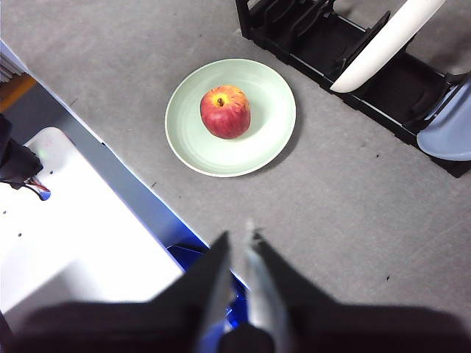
[request] Distance of the pale green dish from the lens (cm)? Round it.
[reply] The distance from the camera to the pale green dish comes out to 50 cm.
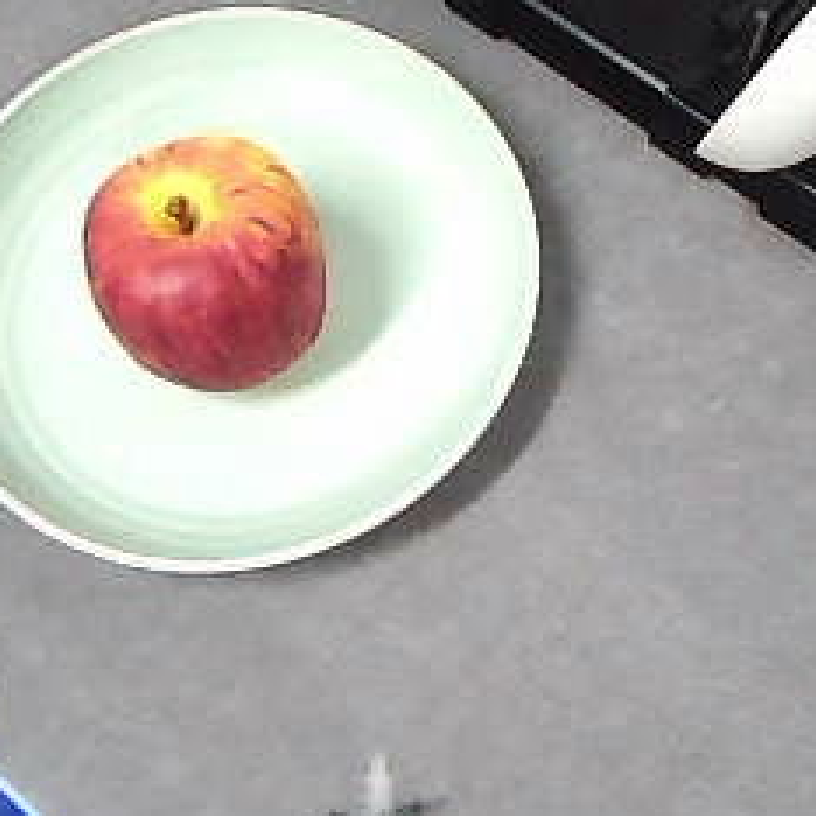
[request] Distance of the pale green dish from the lens (cm)? Round it.
[reply] The distance from the camera to the pale green dish comes out to 50 cm.
